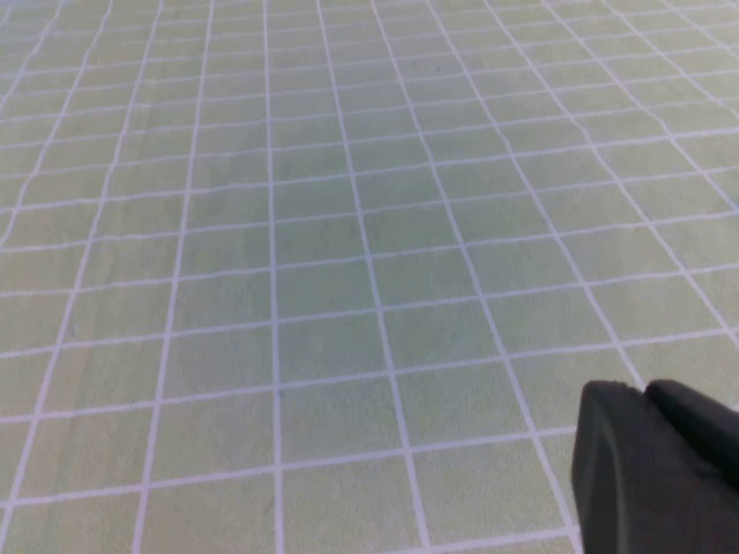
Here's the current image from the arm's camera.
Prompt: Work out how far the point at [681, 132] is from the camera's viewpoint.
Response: about 44.3 cm

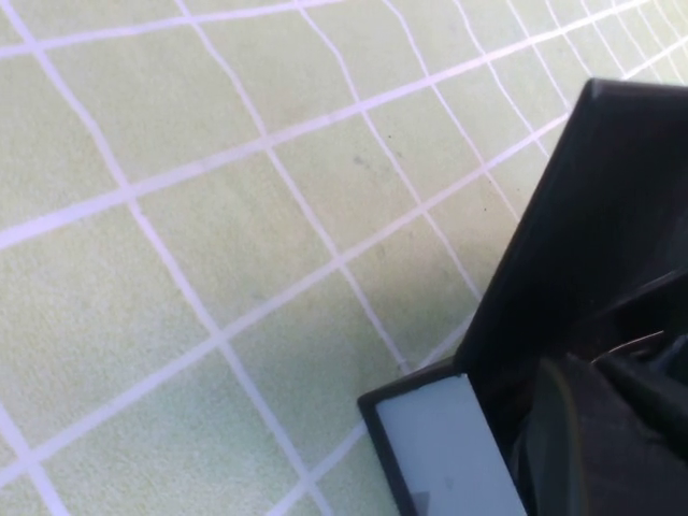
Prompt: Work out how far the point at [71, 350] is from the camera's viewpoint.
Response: about 13.5 cm

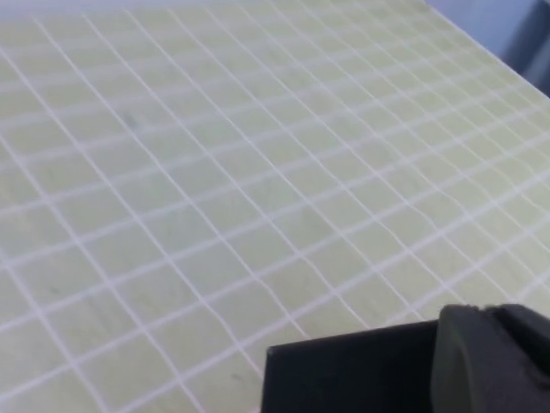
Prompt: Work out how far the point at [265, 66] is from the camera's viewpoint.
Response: about 69.1 cm

